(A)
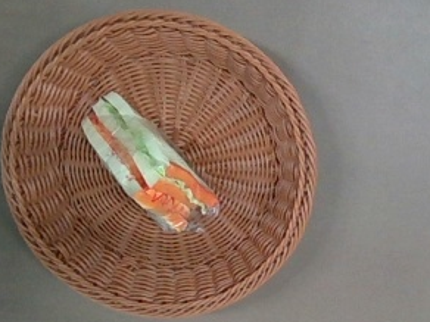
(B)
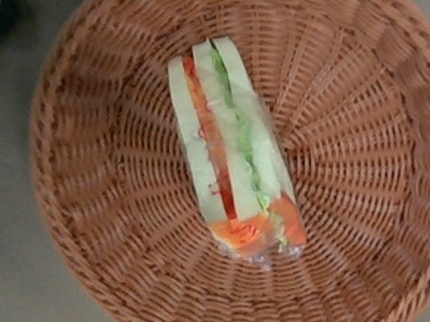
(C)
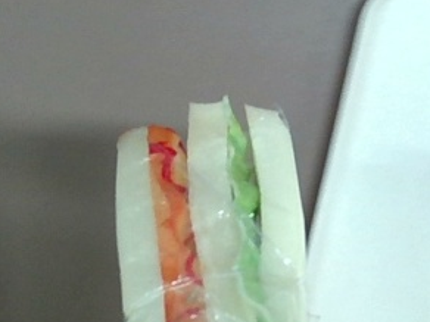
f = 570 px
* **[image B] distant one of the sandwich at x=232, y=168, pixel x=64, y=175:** Pixel x=64, y=175
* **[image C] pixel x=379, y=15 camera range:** 0.32m
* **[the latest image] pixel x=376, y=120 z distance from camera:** 0.33m
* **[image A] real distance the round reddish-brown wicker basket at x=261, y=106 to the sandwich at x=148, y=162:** 0.13m
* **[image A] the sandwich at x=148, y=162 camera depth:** 0.51m
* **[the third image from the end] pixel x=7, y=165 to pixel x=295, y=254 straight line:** 0.29m
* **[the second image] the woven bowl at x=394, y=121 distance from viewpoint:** 0.38m
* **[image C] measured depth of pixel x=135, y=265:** 0.13m
